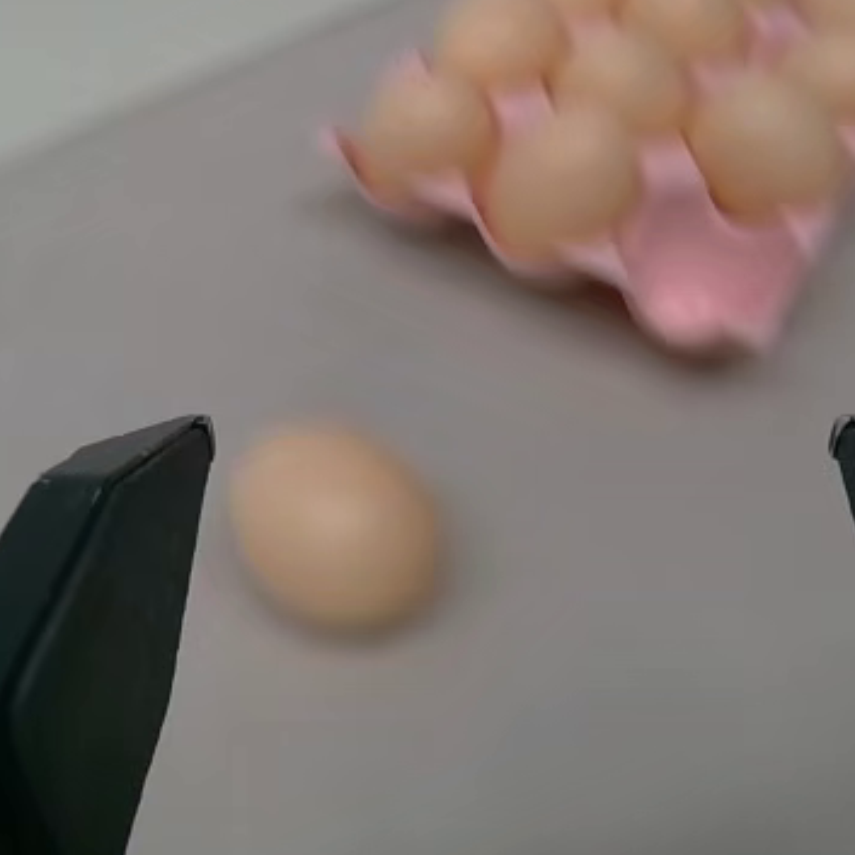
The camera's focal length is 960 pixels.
(1) How wide is the loose egg near [335, 524] where the fingers would close on it?
Solution: Around 5.1 cm.
(2) Along the viewing direction, how far away is the loose egg near [335, 524]?
Solution: Around 18.7 cm.
